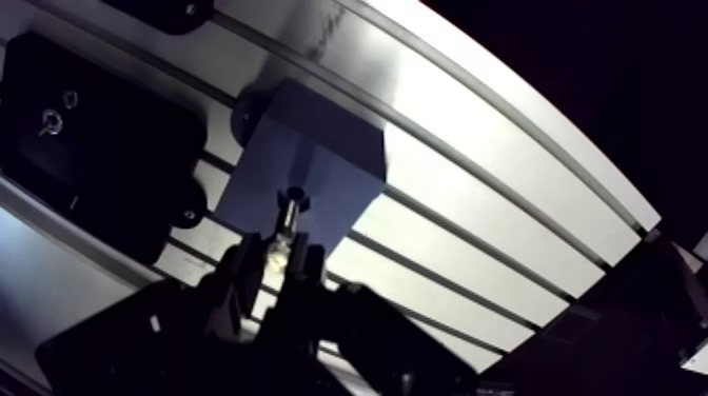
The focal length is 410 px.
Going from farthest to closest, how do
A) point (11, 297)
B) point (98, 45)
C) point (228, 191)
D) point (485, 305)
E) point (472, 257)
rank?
1. point (11, 297)
2. point (485, 305)
3. point (472, 257)
4. point (98, 45)
5. point (228, 191)

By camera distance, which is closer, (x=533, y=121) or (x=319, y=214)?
(x=319, y=214)

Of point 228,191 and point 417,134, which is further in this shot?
point 417,134

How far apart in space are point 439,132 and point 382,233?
0.313ft

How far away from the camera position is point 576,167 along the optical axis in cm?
28.2

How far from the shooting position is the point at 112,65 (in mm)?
250

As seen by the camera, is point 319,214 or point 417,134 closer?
point 319,214

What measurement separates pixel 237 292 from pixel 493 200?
221 mm

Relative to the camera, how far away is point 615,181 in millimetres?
279

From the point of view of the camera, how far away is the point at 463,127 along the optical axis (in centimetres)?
26.6

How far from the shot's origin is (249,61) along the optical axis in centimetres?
24.8

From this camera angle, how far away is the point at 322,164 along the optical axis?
210 mm

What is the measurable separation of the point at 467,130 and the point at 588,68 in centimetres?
100.2

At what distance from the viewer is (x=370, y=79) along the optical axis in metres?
0.251

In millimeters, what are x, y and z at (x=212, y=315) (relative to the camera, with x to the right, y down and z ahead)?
(-40, 31, 110)

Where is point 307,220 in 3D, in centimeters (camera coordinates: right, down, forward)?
(-2.4, 0.7, 22.8)

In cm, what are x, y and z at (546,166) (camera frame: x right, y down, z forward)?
(14.8, -3.2, 27.7)

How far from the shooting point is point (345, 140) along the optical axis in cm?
22.4

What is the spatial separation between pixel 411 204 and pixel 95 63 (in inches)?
10.67

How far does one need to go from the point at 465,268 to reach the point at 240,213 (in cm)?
20.1

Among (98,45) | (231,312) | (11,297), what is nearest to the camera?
(231,312)

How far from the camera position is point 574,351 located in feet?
6.442
